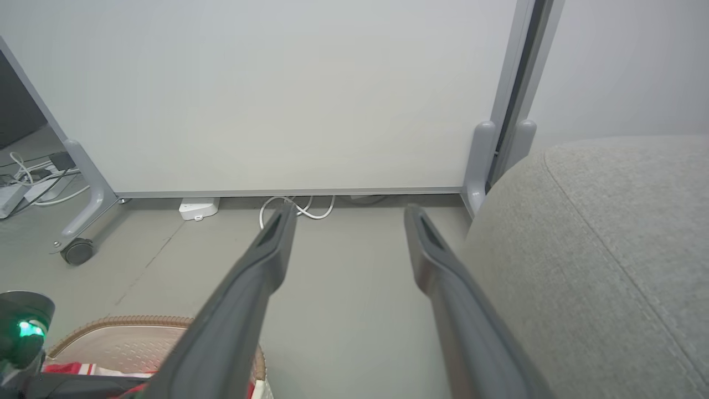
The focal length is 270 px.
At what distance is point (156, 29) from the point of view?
1.522 ft

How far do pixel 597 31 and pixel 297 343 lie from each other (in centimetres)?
72.2

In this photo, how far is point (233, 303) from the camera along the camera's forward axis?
0.065 metres

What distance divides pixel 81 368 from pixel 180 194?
1.496ft

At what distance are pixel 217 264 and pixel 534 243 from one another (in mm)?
605

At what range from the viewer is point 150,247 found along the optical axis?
0.659 meters

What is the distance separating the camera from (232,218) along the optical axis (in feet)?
2.373

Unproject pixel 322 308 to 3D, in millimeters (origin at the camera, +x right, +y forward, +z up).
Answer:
(-56, 506, -208)

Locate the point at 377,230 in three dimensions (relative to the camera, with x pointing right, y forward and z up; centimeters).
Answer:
(6.2, 65.1, -8.0)

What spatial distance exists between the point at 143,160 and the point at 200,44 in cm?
34.3

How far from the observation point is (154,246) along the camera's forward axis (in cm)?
66.1

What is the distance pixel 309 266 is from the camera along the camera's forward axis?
584mm

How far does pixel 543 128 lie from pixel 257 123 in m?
0.583

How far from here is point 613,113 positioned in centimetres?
49.6

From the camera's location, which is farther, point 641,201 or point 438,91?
point 438,91

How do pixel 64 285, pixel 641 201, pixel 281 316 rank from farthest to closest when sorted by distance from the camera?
pixel 64 285 → pixel 281 316 → pixel 641 201

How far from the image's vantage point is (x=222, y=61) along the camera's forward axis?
492mm

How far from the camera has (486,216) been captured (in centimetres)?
31.3

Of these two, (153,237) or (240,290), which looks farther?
(153,237)

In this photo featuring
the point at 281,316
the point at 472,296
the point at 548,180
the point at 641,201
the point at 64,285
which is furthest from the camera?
the point at 64,285

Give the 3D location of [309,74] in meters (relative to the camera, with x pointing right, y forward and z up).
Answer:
(-0.077, 0.497, 0.227)

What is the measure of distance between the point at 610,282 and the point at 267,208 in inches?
27.74
